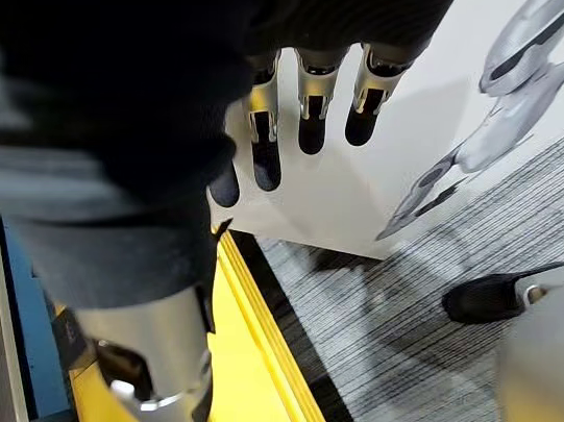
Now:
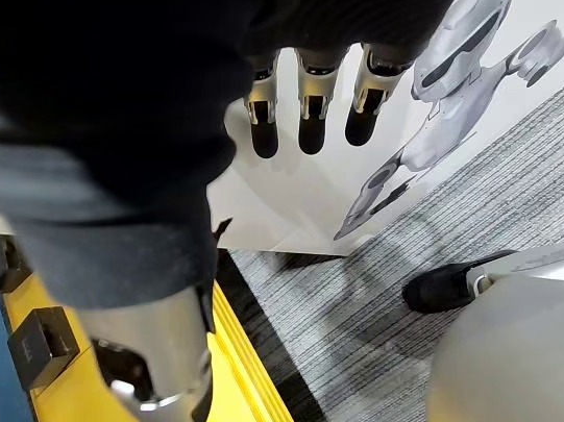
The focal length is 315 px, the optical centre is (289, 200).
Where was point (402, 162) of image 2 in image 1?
[457, 161]
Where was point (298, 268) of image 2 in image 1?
[332, 270]
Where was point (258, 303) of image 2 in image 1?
[289, 303]
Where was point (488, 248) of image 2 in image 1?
[538, 259]
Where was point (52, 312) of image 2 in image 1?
hidden
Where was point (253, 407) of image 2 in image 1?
[288, 405]
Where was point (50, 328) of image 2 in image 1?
hidden
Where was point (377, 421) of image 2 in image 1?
out of view
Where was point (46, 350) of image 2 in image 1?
hidden
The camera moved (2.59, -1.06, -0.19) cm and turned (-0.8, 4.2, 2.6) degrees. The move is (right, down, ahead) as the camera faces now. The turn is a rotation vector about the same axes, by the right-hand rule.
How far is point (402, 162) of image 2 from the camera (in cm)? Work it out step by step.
In image 1: (457, 161)
Lens distortion: small
With the camera's turn undone = (457, 161) rotated by (0.8, -4.2, -2.6) degrees = (427, 151)
Shift in x = 427 - 402 = 25 px
Pixels from centre = 427 - 289 = 138 px
Depth = (focal length · move right - pixels from centre · move ahead) / shift = (315 · 2.59 - 138 · (-0.19)) / 25 = (815.85 - (-26.22)) / 25 = 842.07 / 25 = 33.7 cm
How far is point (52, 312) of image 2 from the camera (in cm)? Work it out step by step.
In image 1: hidden, so can't triangulate
Estimated depth ≈ 47.8 cm
